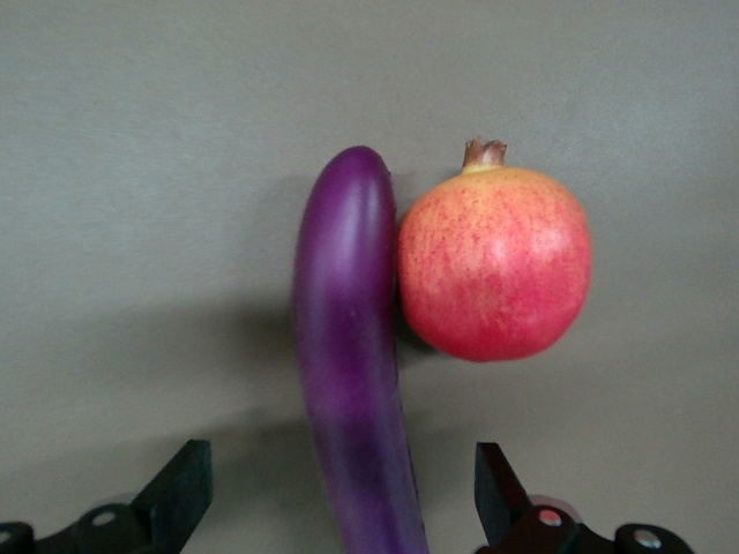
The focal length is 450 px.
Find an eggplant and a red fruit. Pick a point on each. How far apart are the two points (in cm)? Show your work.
Eggplant: at (346, 346), depth ≈ 16.8 cm
Red fruit: at (494, 263), depth ≈ 14.9 cm
Gap in the image plane ≈ 5.9 cm
Depth gap = 16.8 − 14.9 = 1.9 cm
Straight-line distance = √(gap in the image plane² + depth gap²) = √(5.9² + 1.9²) = 6.2 cm
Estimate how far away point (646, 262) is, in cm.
24.9
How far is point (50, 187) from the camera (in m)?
0.163
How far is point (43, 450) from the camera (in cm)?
16.7
